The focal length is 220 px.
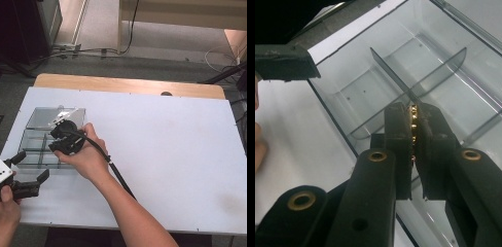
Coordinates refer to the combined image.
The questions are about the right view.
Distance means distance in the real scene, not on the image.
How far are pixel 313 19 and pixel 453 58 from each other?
1.068 meters

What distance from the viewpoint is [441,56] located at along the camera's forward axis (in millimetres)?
208

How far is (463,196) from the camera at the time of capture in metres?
0.062

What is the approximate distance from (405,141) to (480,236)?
3.7 cm

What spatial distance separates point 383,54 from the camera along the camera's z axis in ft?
0.724

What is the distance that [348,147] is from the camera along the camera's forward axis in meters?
0.203

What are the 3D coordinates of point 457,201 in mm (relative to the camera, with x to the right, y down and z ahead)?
(26, 25, 71)

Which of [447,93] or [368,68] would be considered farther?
[368,68]

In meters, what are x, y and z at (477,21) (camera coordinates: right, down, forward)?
(0.098, -0.101, 0.214)

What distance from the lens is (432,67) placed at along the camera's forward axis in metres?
0.206

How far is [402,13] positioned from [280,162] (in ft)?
0.580

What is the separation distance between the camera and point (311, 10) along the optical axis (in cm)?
103.4

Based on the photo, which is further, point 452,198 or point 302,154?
point 302,154

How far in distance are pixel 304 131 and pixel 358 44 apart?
0.097 m

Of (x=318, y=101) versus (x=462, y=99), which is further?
(x=318, y=101)

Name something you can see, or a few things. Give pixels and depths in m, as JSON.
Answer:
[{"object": "central divider", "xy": [392, 77], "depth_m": 0.206}]

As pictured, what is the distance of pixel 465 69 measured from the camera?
19.5 cm

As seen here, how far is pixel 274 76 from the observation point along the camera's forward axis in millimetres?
153
